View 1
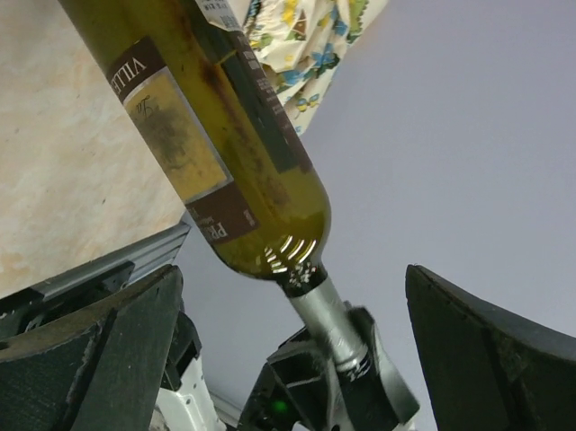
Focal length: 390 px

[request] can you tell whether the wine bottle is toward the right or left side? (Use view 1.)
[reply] Left.
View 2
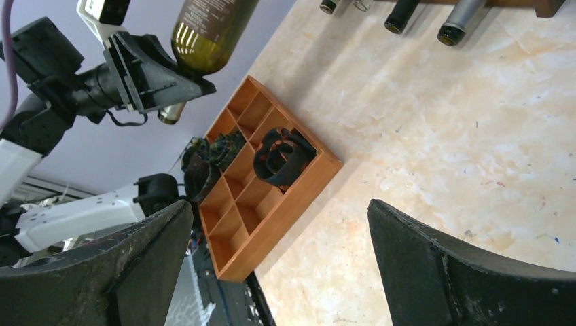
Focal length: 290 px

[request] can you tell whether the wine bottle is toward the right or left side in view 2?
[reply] Right.
